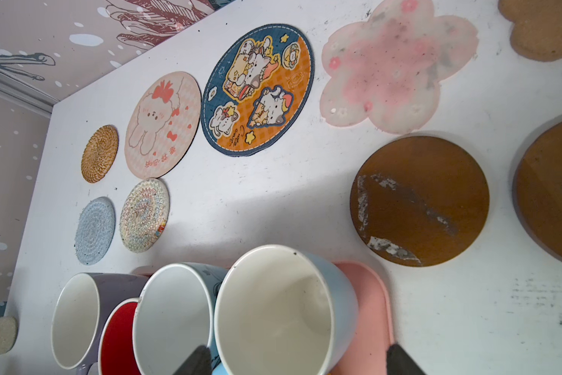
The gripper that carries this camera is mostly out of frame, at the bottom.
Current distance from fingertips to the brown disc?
It measures 174 mm.

